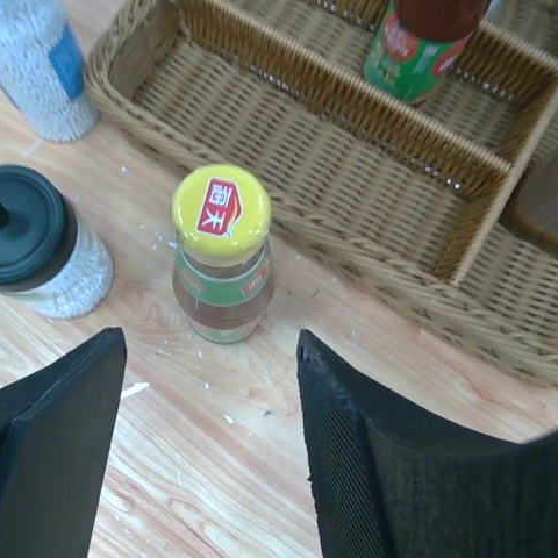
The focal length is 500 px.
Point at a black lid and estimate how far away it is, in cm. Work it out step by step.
Location: (9, 217)
Edges: (9, 165), (9, 291)
Span in the image = 291 - 165 = 126 px
Actual span ≈ 6.3 cm
Distance from the camera = focal length × actual span / span in the image = 500 × 6.3 / 126 = 25.0 cm
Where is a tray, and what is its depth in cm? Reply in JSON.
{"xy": [224, 84], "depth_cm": 37.5}
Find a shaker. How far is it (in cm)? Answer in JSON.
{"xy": [15, 31], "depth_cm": 26.4}
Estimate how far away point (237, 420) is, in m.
0.329
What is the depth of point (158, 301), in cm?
34.8
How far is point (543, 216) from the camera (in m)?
0.313
